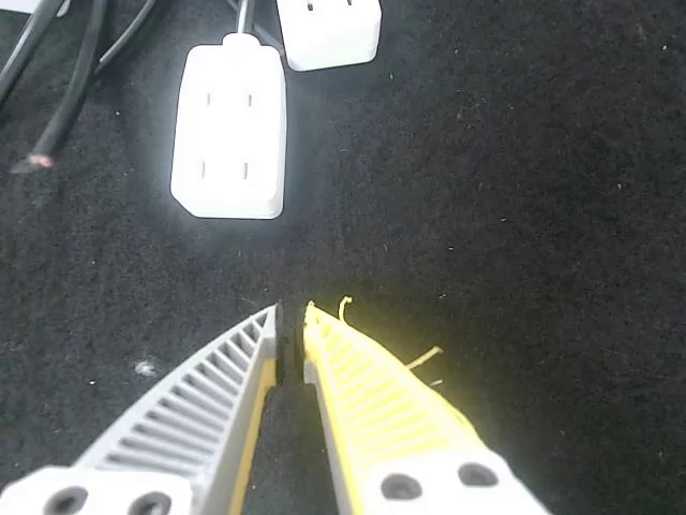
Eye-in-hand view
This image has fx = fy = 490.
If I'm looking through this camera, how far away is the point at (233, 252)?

Roughly 15.0cm.

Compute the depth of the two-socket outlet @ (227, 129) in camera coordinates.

Maybe 13.9cm.

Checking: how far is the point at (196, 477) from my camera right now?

The camera is 7.7cm from the point at (196, 477).

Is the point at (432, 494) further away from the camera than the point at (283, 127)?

No

